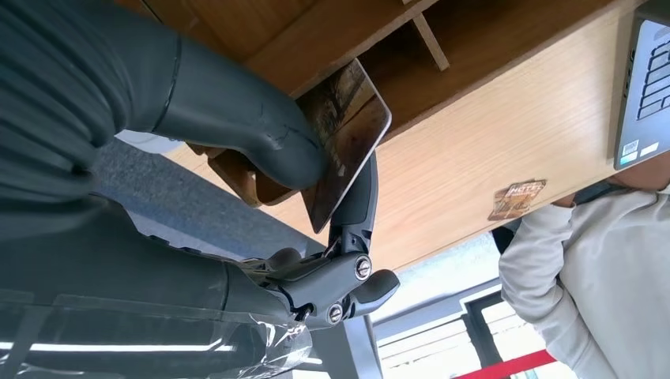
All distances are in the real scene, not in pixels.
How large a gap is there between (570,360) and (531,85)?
0.813 metres

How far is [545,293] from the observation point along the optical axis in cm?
82.0

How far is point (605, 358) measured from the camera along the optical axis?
768 millimetres

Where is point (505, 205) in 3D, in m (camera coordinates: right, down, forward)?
(0.246, 0.017, 0.487)

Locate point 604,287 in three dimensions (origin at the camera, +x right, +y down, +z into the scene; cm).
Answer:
(60.6, 21.0, 75.3)

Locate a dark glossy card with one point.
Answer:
(348, 138)

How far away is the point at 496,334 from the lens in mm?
3487

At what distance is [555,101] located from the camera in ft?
1.121

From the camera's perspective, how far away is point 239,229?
177.2cm

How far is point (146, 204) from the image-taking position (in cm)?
149.0

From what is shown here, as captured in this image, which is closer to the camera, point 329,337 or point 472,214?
point 472,214

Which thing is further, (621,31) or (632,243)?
(632,243)

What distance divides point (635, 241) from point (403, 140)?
0.708 metres

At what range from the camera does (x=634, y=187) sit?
736 mm

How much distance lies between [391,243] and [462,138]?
20.7cm

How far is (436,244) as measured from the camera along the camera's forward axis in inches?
21.36

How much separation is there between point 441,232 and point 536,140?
18.8 centimetres

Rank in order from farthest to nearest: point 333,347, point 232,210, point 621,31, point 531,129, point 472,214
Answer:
point 232,210, point 333,347, point 472,214, point 531,129, point 621,31
